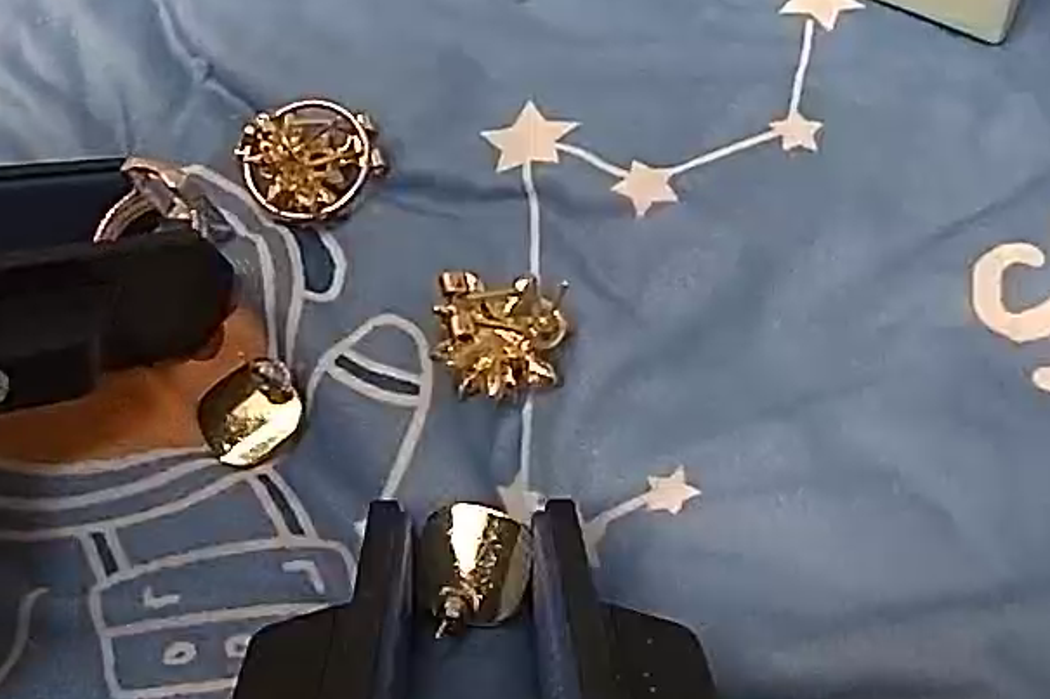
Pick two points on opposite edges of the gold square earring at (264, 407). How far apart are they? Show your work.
Real size ~ 1.4 cm
Edges: (205, 448), (296, 385)
Size in pixels = sqrt((296 - 205)**2 + (448 - 385)**2) = 111 px
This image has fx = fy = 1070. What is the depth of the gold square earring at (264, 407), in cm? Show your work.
Distance from the camera = focal length * real size / size in pixels = 1070 * 1.4 / 111 = 13.5 cm
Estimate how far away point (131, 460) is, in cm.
13.1
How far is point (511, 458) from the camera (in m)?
0.127
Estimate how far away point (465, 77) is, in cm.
16.5
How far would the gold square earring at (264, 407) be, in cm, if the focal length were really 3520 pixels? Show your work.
Distance from the camera = focal length * real size / size in pixels = 3520 * 1.4 / 111 = 44.4 cm
